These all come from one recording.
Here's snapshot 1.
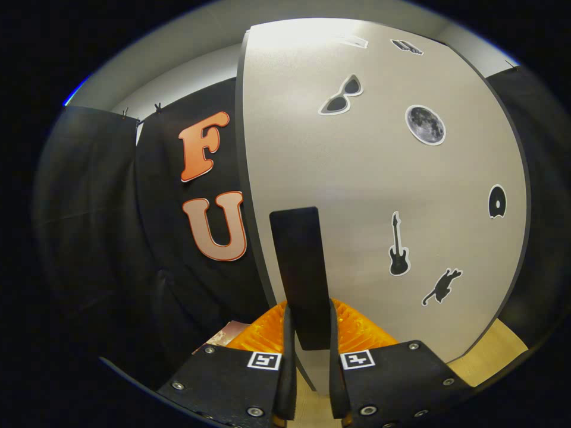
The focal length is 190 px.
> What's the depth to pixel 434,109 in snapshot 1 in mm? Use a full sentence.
The camera sees pixel 434,109 in snapshot 1 at a depth of 121 mm.
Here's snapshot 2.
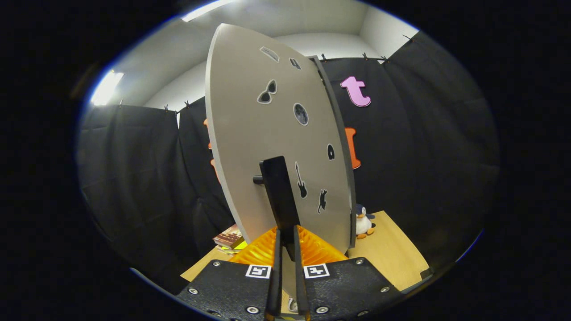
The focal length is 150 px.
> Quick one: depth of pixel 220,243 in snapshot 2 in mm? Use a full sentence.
The picture puts pixel 220,243 in snapshot 2 at a depth of 303 mm.
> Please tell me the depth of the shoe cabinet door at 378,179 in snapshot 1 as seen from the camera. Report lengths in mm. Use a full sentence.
In camera coordinates, the shoe cabinet door at 378,179 in snapshot 1 has a depth of 144 mm.
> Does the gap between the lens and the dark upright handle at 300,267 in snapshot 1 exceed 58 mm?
yes
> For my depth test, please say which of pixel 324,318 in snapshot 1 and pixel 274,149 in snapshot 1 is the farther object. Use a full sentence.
Of pixel 324,318 in snapshot 1 and pixel 274,149 in snapshot 1, the one sitting further away is pixel 274,149 in snapshot 1.
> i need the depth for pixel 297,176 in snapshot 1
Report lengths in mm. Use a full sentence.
Pixel 297,176 in snapshot 1 sits 158 mm from the camera.
